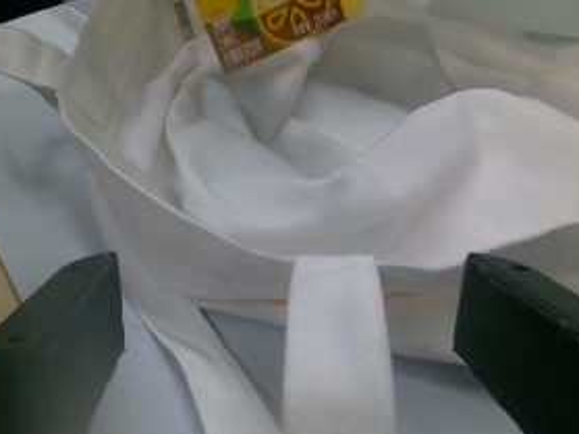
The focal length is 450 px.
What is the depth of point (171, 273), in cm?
17.1
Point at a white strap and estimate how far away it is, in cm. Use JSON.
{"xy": [339, 343], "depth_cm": 10.3}
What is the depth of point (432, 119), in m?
0.200
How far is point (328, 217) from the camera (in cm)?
16.2
